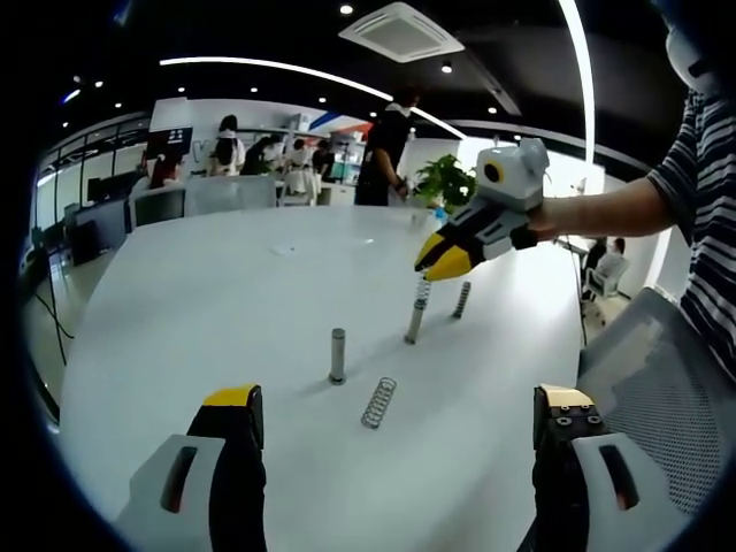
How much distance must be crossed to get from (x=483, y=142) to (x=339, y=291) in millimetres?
4959

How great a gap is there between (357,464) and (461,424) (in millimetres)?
100

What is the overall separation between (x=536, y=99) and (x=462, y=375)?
4012 mm

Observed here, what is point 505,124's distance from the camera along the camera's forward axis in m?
3.050

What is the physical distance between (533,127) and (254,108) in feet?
16.409

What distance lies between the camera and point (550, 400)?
7.8 centimetres

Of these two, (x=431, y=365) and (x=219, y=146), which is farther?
(x=219, y=146)

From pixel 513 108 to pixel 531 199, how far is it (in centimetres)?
396.0

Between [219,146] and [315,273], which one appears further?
[219,146]

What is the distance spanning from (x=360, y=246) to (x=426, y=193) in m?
0.488

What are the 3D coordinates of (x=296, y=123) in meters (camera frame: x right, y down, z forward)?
(-1.872, -3.282, 3.950)

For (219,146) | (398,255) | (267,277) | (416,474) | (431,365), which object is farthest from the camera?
(219,146)

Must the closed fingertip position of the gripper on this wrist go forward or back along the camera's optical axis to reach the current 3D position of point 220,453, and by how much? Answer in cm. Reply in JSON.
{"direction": "back", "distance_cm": 6.6}

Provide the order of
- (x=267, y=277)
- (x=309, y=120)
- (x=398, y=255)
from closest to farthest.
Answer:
1. (x=267, y=277)
2. (x=398, y=255)
3. (x=309, y=120)

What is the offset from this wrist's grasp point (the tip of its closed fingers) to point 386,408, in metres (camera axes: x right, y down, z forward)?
(-0.004, 0.053, 0.080)

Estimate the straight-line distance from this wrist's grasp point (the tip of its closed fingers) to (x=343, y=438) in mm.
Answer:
85

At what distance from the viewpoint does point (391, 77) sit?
3052 millimetres

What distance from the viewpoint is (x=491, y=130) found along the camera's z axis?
3621 millimetres

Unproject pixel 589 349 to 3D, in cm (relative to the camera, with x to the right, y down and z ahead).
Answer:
(34.1, 11.1, 29.4)

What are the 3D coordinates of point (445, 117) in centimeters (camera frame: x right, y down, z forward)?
(109.8, -311.6, 371.3)

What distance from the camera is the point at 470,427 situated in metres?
0.184

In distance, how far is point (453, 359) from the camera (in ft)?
0.898

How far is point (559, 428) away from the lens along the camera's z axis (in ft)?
0.195

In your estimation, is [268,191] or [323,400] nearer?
[323,400]

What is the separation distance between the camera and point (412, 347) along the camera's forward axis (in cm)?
28.4

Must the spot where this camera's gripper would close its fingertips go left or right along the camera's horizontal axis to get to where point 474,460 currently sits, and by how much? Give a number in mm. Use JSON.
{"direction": "right", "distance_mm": 68}

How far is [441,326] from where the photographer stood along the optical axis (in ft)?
1.107
